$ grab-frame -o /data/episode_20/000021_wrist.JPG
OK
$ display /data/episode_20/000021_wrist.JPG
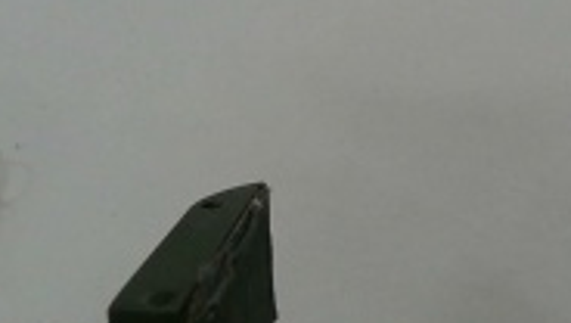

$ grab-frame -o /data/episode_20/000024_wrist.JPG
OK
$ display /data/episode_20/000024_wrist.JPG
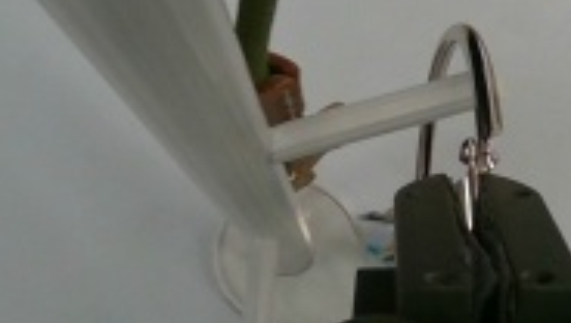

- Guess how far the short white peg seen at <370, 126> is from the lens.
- 11.6 centimetres
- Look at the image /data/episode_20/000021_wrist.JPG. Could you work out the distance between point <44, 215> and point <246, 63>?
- 6.3 centimetres
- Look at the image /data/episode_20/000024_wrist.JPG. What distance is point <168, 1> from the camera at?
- 8.3 centimetres
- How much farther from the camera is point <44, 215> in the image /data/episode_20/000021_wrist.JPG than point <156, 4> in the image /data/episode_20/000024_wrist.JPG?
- 8.9 centimetres
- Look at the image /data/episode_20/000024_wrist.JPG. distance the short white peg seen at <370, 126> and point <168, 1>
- 4.5 centimetres
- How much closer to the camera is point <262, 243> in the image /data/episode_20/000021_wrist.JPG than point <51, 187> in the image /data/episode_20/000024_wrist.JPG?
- 20.4 centimetres
